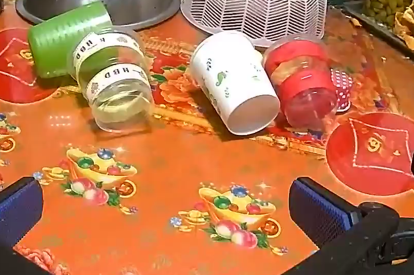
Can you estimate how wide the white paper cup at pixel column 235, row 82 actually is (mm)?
57 mm
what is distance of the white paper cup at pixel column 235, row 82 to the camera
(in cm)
32.6 cm
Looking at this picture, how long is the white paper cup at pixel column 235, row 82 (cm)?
10.1 cm
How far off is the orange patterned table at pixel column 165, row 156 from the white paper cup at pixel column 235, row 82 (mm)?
87 mm
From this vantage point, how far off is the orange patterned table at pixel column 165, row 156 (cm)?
32.3 cm
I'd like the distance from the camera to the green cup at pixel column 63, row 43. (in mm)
365 mm
